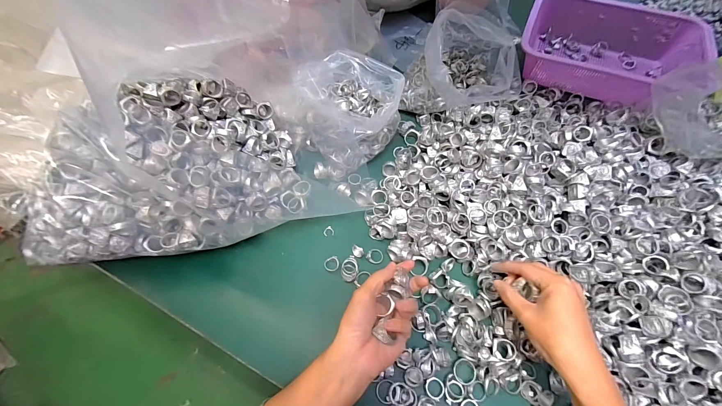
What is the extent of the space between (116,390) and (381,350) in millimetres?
1149

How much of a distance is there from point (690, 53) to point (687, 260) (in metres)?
0.476

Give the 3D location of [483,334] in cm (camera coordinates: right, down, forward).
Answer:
(14.5, 15.6, 36.2)

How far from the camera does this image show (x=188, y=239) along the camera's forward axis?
0.379 m

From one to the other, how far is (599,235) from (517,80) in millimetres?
348

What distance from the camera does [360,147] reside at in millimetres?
481

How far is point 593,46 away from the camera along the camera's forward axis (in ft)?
2.115

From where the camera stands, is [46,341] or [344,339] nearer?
[344,339]

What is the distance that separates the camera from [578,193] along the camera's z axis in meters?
0.404

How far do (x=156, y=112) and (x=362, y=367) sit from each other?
41.4 centimetres

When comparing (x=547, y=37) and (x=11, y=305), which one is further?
(x=11, y=305)

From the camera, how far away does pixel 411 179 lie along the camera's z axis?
0.471 metres

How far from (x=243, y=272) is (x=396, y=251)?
0.219m

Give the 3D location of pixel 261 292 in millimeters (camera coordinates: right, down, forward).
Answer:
(-137, 123, 423)

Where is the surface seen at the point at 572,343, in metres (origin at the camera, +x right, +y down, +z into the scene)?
(0.185, 0.123, 0.268)

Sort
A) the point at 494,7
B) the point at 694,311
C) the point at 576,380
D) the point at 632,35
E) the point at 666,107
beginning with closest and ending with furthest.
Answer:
the point at 576,380
the point at 694,311
the point at 666,107
the point at 494,7
the point at 632,35

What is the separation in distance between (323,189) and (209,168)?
0.541ft

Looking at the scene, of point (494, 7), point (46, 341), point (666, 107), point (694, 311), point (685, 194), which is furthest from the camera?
point (46, 341)

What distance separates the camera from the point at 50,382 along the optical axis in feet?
3.255

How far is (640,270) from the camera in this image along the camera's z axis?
1.145 feet

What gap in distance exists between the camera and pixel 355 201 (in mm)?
475

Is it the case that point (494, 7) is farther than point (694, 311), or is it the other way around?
point (494, 7)

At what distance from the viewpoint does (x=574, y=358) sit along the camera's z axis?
262 millimetres
